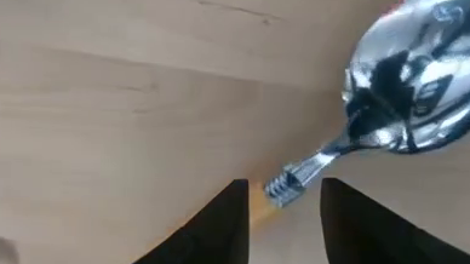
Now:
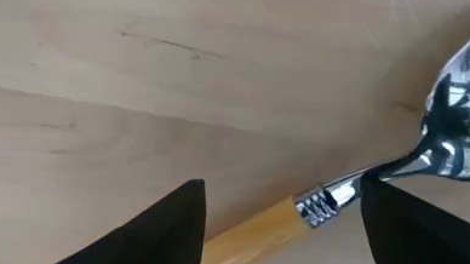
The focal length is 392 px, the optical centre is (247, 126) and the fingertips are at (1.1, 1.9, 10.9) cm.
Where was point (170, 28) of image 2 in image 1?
out of view
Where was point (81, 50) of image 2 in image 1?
[162, 19]
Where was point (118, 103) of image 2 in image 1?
[191, 66]
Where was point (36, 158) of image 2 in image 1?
[121, 117]
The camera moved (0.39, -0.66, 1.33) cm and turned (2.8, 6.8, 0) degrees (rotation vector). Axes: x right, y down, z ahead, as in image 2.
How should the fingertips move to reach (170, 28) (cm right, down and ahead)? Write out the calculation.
Match in image 1: out of view, so can't triangulate
Depth ≈ 10.1 cm
Right of the camera = (x - centre x) · depth / focal length = (170 - 247) · 10.1 / 392 = -2.0 cm
Down from the camera = (y - centre y) · depth / focal length = (28 - 126) · 10.1 / 392 = -2.5 cm
Offset = (right, down, depth) - fingertips = (-2.0, -2.5, 10.1) - (1.1, 1.9, 10.9) = (-3.1, -4.4, -0.8) cm
Between the fingers? no
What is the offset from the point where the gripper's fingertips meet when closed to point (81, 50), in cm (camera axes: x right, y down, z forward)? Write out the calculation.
Match in image 1: (162, 19)
Lens distortion: small
Without the rotation = (162, 19) rotated by (-2.8, -6.8, 0) degrees = (113, 36)
Parallax in x = 113 - 81 = 32 px
Pixels from centre = 113 - 247 = -134 px
Depth = (focal length · move right - pixels from centre · move ahead) / parallax = (392 · 0.39 - (-134) · 1.33) / 32 = (152.88 - (-178.22)) / 32 = 331.1 / 32 = 10.3 cm
Right of the camera = (x - centre x) · depth / focal length = (81 - 247) · 10.3 / 392 = -4.4 cm
Down from the camera = (y - centre y) · depth / focal length = (50 - 126) · 10.3 / 392 = -2.0 cm
Offset = (right, down, depth) - fingertips = (-4.4, -2.0, 10.3) - (1.1, 1.9, 10.9) = (-5.5, -3.9, -0.6) cm
Between the fingers? no
